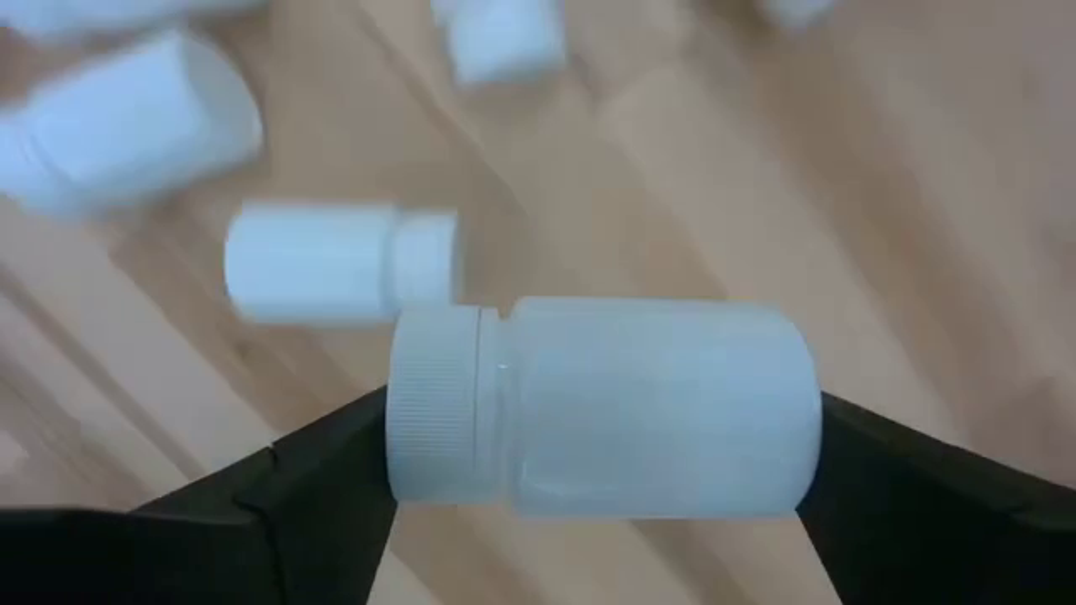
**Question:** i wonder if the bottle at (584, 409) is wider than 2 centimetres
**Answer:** yes

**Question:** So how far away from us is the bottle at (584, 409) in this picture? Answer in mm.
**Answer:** I'd say 86 millimetres.

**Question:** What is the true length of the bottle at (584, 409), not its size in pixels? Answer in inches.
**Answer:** Approximately 2.7 inches.

